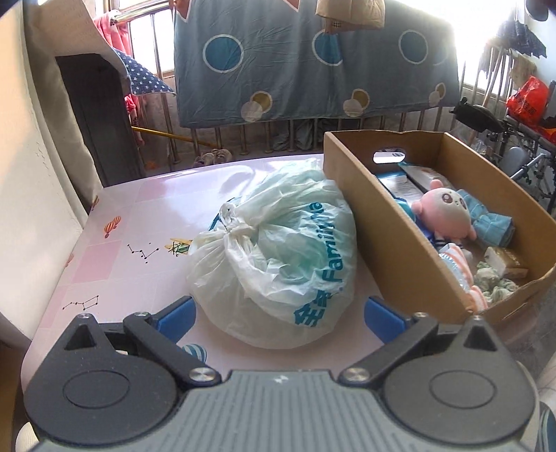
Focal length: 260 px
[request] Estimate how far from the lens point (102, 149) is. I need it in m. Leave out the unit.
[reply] 0.642
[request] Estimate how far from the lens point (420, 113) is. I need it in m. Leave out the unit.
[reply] 1.465
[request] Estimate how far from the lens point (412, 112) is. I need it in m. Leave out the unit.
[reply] 1.470
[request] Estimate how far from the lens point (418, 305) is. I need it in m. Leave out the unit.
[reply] 0.225
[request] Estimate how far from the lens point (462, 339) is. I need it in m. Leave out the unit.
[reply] 0.063
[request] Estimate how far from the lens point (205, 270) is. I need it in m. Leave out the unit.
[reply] 0.290
